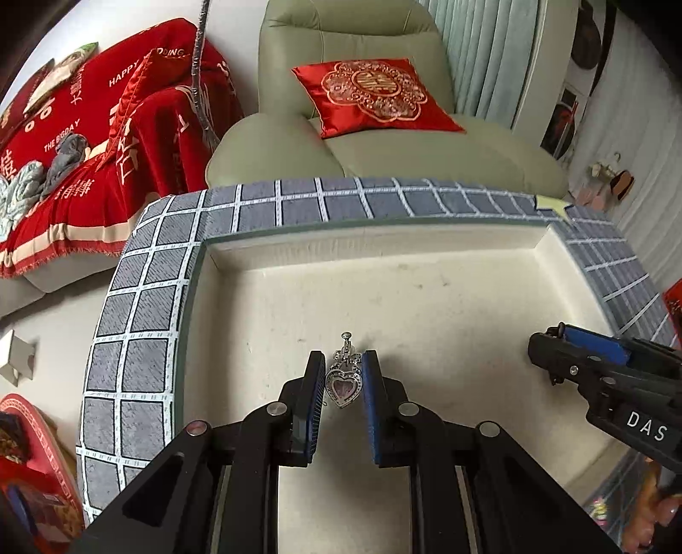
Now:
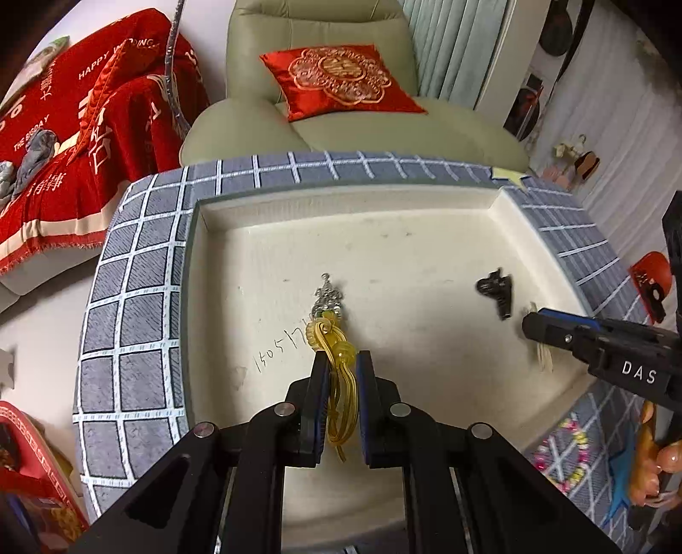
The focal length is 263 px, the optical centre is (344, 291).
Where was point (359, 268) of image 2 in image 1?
[387, 328]
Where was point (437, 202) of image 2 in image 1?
[480, 243]
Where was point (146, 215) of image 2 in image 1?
[157, 245]
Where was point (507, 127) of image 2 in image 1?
[544, 146]
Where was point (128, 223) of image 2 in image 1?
[139, 251]
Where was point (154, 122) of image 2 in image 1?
[181, 134]
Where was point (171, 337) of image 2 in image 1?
[174, 390]
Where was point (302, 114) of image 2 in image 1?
[336, 131]
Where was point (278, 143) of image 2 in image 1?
[310, 163]
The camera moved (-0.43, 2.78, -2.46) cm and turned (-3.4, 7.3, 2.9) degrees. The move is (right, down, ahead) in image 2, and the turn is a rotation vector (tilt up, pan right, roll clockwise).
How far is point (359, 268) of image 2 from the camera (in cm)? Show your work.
Same point in image 1: (387, 328)
Lens distortion: small
Without the rotation = (387, 328) rotated by (3.4, -7.3, -2.9) degrees = (354, 310)
Disparity in y = 310 - 268 = 42 px
Pixels from centre = 310 - 291 = 19 px
Depth = (focal length * move down - pixels from centre * move ahead) / disparity = (263 * 2.78 - 19 * (-2.46)) / 42 = (731.14 - (-46.74)) / 42 = 777.88 / 42 = 18.5 cm
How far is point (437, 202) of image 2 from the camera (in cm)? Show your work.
Same point in image 1: (480, 243)
Lens distortion: too large to triangulate
Estimated depth ~ 22.7 cm
